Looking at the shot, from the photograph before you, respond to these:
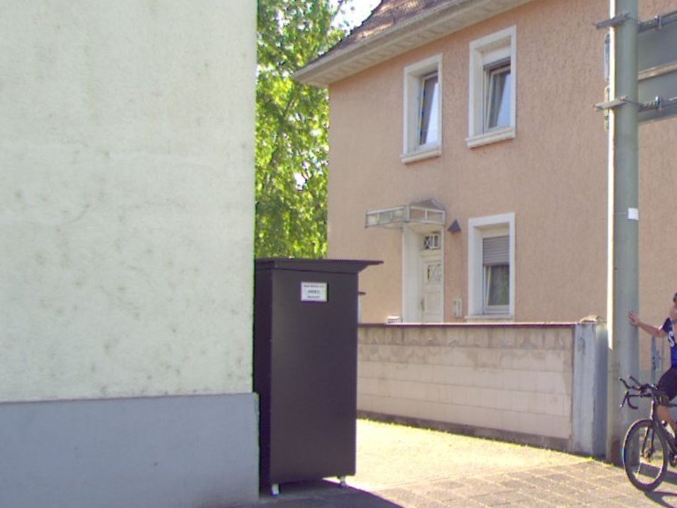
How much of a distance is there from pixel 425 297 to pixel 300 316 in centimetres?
1110

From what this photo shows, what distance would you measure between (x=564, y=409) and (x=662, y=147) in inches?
201

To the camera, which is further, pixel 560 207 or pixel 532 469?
pixel 560 207

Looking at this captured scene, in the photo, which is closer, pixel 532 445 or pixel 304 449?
pixel 304 449

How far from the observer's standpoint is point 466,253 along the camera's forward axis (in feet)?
55.6

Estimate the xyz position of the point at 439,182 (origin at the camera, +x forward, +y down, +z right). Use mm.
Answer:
(17795, -1384, 2062)

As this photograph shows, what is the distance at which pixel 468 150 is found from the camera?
56.0 ft

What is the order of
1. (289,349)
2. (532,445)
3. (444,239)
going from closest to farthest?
1. (289,349)
2. (532,445)
3. (444,239)

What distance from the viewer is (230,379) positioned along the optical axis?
7.27m

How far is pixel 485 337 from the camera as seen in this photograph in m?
11.2

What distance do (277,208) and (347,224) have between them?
810 centimetres

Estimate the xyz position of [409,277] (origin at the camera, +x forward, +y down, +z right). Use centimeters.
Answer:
(1862, 49, 155)

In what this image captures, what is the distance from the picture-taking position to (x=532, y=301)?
50.1 feet

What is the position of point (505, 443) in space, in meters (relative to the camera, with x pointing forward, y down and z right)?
(10.19, 2.17, 1.98)

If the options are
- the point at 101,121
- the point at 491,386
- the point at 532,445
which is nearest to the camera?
the point at 101,121

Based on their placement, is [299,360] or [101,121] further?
[299,360]

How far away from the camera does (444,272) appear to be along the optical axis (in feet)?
57.5

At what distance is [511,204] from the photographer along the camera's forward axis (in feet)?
52.1

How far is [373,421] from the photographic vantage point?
12562mm

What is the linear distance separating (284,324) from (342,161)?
1374 cm

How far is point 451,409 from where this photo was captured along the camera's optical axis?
11683 millimetres

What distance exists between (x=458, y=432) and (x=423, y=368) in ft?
4.24

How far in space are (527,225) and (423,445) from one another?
645 centimetres
